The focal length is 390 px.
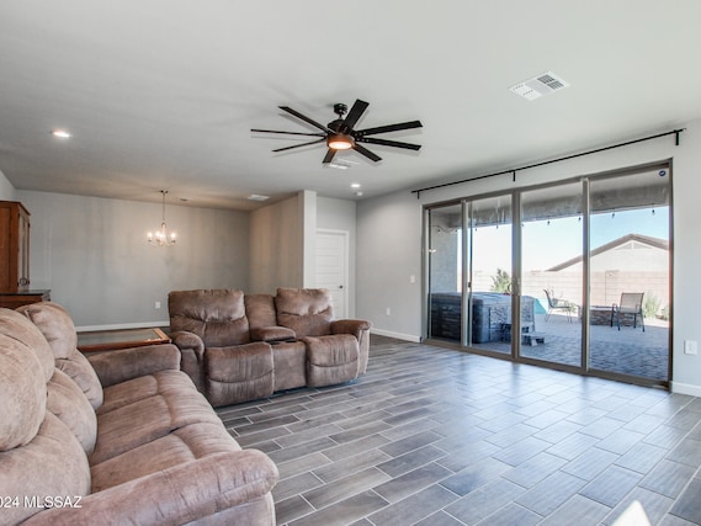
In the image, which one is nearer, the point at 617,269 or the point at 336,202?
the point at 617,269

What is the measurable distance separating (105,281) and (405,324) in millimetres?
6149

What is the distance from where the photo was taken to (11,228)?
17.6ft

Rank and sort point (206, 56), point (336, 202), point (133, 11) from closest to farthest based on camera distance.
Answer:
point (133, 11), point (206, 56), point (336, 202)

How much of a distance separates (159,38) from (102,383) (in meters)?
2.29

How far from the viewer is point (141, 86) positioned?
10.9 feet

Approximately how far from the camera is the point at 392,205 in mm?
7271

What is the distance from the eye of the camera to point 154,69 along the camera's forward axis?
9.94 ft

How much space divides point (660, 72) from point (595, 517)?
306cm

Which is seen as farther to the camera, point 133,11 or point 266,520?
point 133,11

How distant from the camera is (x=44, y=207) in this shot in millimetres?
7656

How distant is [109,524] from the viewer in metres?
1.01

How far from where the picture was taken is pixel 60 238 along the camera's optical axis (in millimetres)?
7823

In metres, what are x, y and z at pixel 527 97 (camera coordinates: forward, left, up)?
(3.28, -1.52, 1.41)

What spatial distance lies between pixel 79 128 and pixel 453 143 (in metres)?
4.07

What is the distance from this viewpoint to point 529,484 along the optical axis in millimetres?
2188

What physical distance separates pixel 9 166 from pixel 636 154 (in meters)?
8.15

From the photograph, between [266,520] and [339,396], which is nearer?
[266,520]

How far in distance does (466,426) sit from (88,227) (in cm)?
814

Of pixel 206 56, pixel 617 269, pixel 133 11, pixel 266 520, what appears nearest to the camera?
pixel 266 520

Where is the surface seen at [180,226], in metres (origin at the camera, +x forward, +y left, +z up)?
(8.93, 3.78, 0.82)

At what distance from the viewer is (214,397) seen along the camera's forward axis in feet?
11.5

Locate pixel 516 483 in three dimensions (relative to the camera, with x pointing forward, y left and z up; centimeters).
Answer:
(220, -96, -126)
